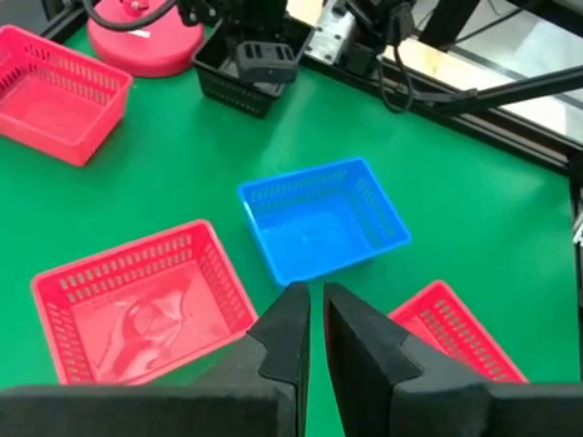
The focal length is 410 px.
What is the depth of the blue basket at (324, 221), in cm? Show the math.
Real span ≈ 11.2 cm
Opposite edges: (308, 170), (343, 266)
Span in pixels = √((343 − 308)² + (266 − 170)²) = 102 px
Distance = focal length × real span / span in pixels = 410 × 11.2 / 102 = 45.0 cm
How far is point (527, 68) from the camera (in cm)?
216.6
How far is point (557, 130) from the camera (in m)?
0.62
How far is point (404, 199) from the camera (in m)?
0.51
